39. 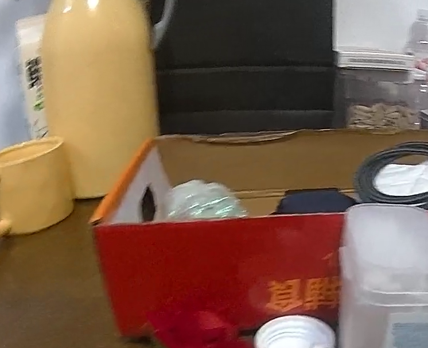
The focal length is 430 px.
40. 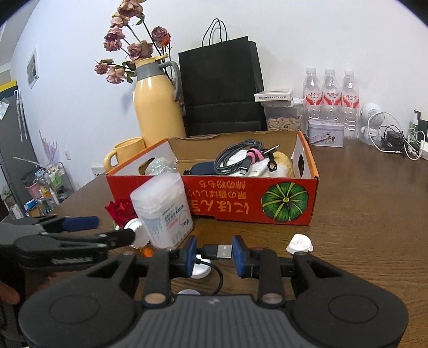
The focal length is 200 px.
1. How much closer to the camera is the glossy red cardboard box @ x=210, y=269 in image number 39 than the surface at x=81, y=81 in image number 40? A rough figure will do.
675 millimetres
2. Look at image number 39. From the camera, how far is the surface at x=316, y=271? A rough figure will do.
215 millimetres
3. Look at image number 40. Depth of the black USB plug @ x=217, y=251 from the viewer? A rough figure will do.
129 millimetres
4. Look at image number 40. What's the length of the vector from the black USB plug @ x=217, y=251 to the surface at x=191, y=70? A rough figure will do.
624 millimetres
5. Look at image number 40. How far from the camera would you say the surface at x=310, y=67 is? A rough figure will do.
491 millimetres
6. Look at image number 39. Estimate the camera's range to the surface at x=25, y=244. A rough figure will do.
396 millimetres
